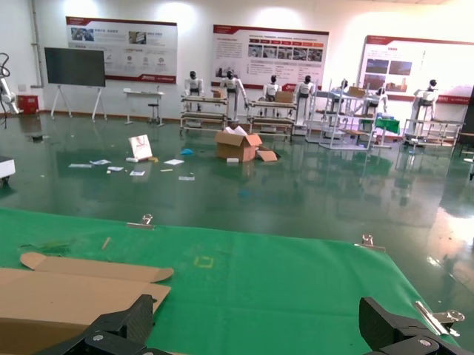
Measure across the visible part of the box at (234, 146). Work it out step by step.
True size ≈ 59.5 cm
Opposite edges: (217, 145), (255, 148)
Size in the image = √((255 − 217)² + (148 − 145)²) = 38 px
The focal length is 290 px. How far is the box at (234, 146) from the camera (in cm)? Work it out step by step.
Depth = focal length × true size / size in the image = 290 × 59.5 / 38 = 454.1 cm
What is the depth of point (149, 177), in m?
3.540
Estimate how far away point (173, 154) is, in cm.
468.1
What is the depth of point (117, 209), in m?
2.586
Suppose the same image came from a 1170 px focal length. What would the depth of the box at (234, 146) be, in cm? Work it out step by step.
Depth = focal length × true size / size in the image = 1170 × 59.5 / 38 = 1832.0 cm
